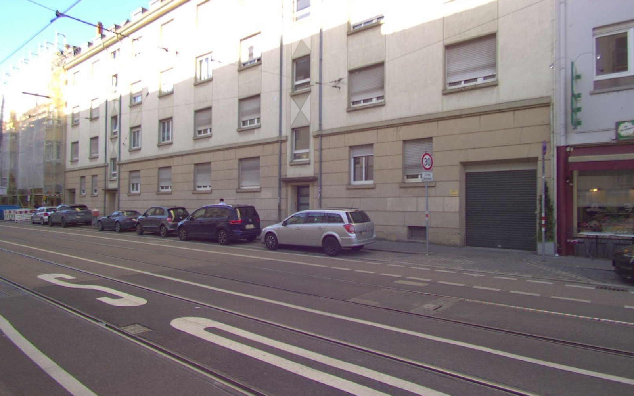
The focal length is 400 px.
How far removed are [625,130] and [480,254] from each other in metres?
5.08

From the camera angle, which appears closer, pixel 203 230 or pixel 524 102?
pixel 524 102

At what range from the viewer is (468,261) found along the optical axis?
453 inches

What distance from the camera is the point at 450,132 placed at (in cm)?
1451

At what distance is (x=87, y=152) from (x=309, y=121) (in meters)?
25.0

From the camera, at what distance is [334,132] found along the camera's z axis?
1747cm

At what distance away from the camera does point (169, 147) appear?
84.3 feet

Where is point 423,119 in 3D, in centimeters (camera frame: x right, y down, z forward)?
(396, -283, 1504)

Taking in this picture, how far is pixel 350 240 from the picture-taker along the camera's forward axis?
12.5 metres

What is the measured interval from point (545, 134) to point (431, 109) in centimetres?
381

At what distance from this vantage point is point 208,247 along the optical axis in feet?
48.6

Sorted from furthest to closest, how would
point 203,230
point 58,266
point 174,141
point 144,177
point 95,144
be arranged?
point 95,144 > point 144,177 > point 174,141 > point 203,230 > point 58,266

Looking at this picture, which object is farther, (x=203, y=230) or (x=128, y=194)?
(x=128, y=194)

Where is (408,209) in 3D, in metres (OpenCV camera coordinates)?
(3.49, 0.44, 15.40)

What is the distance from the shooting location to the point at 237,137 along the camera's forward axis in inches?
848

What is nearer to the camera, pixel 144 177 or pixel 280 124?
pixel 280 124

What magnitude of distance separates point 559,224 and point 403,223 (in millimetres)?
5002

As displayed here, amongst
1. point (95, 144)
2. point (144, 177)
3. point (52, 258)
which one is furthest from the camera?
point (95, 144)

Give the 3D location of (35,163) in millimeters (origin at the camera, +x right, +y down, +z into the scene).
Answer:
(-27180, -3264, 36503)

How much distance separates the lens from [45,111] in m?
35.4

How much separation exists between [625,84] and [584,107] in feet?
3.37

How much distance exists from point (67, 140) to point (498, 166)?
124ft

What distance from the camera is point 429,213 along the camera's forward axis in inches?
589
